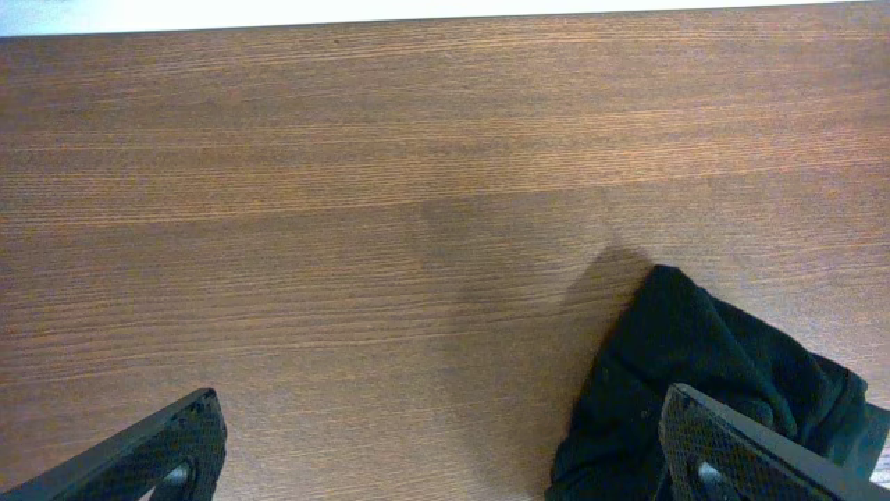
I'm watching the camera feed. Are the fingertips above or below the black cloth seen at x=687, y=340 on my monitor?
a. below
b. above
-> a
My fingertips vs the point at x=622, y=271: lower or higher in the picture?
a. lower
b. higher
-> a
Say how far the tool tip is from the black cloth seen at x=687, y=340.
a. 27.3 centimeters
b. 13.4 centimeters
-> a
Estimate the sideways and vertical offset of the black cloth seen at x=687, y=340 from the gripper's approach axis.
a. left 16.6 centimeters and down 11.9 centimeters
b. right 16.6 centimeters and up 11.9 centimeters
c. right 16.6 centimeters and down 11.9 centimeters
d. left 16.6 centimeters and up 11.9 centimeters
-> c
